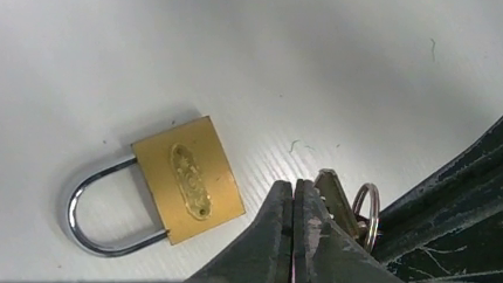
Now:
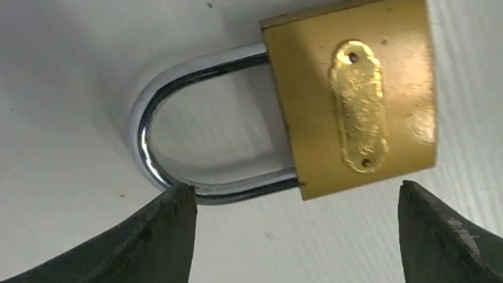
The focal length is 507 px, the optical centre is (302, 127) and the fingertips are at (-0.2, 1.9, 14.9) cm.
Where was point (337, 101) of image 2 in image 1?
[176, 175]
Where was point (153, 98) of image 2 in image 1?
[76, 190]
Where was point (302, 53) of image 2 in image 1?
[153, 153]
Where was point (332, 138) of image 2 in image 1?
[179, 198]
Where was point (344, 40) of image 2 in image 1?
[173, 142]
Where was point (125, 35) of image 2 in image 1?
[57, 163]
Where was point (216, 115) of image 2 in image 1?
[113, 201]
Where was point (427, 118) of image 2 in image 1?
[229, 179]
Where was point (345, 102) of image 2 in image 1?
[180, 175]
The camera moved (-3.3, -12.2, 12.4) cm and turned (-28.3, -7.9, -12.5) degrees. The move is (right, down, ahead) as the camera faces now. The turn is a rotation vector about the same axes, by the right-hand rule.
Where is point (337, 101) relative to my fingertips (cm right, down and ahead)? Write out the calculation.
In image 1: (176, 175)
Lens distortion: small
With the camera's turn undone = (176, 175) rotated by (28.3, 7.9, 12.5) degrees = (262, -107)
Parallax in y = -107 - 101 = -208 px
Pixels from centre = -107 - 127 = -234 px
Depth = (focal length * move down - pixels from centre * move ahead) / parallax = (507 * (-12.2) - (-234) * 12.4) / (-208) = (-6185.4 - (-2901.6)) / (-208) = -3283.8 / (-208) = 15.8 cm
Right of the camera = (x - centre x) * depth / focal length = (337 - 302) * 15.8 / 507 = 1.1 cm
Down from the camera = (y - centre y) * depth / focal length = (101 - 127) * 15.8 / 507 = -0.8 cm
Offset = (right, down, depth) - fingertips = (1.1, -0.8, 15.8) - (-0.2, 1.9, 14.9) = (1.3, -2.7, 0.9) cm
Between the fingers? no
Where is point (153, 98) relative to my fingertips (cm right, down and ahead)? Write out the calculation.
In image 1: (76, 190)
Lens distortion: small
With the camera's turn undone = (76, 190) rotated by (28.3, 7.9, 12.5) degrees = (161, -111)
Parallax in y = -111 - 98 = -209 px
Pixels from centre = -111 - 127 = -238 px
Depth = (focal length * move down - pixels from centre * move ahead) / parallax = (507 * (-12.2) - (-238) * 12.4) / (-209) = (-6185.4 - (-2951.2)) / (-209) = -3234.2 / (-209) = 15.5 cm
Right of the camera = (x - centre x) * depth / focal length = (153 - 302) * 15.5 / 507 = -4.6 cm
Down from the camera = (y - centre y) * depth / focal length = (98 - 127) * 15.5 / 507 = -0.9 cm
Offset = (right, down, depth) - fingertips = (-4.6, -0.9, 15.5) - (-0.2, 1.9, 14.9) = (-4.4, -2.8, 0.6) cm
Between the fingers? no
